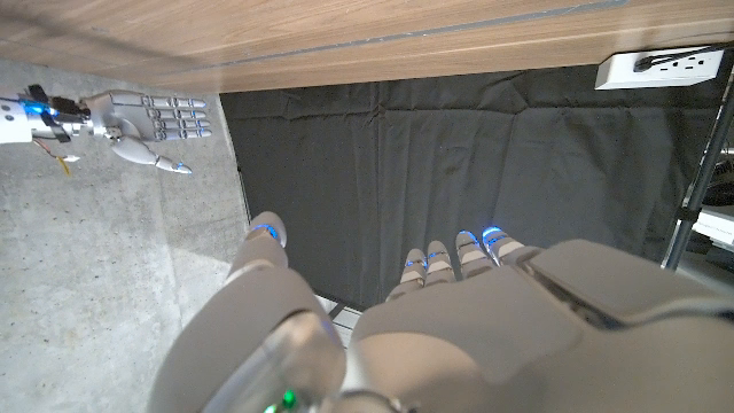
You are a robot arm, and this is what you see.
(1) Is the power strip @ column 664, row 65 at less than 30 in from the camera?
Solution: Yep.
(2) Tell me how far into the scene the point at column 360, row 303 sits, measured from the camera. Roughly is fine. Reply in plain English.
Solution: I'd say 44 in.
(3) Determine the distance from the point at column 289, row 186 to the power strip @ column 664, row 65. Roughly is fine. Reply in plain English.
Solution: ~43 in
